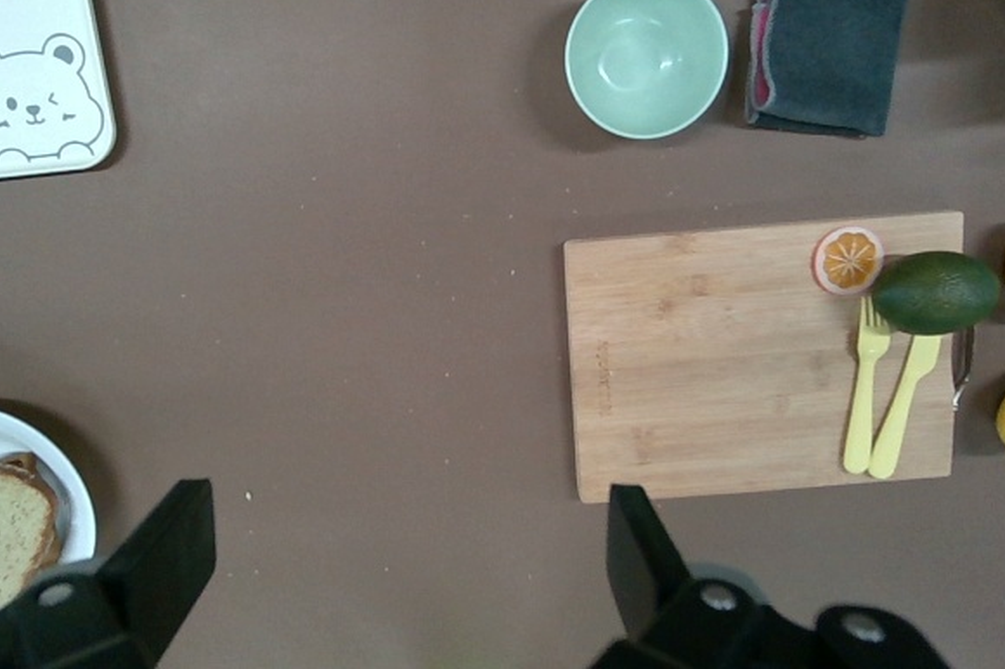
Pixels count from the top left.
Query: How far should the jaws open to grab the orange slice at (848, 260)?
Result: 57 millimetres or so.
